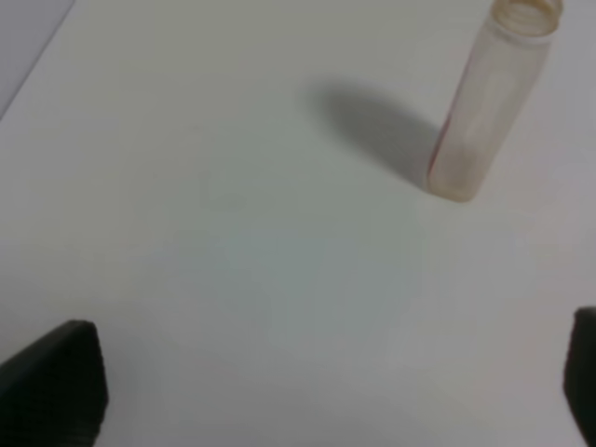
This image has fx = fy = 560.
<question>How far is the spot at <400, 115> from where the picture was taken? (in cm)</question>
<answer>Roughly 49 cm from the viewpoint.</answer>
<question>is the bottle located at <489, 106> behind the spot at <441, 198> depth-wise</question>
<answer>No.</answer>
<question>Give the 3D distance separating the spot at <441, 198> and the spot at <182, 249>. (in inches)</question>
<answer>approx 8 in</answer>
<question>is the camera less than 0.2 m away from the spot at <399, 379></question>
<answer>No.</answer>
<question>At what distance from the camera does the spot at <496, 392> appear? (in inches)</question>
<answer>It's about 14 in away.</answer>
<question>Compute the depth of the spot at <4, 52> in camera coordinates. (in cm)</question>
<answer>Roughly 46 cm.</answer>
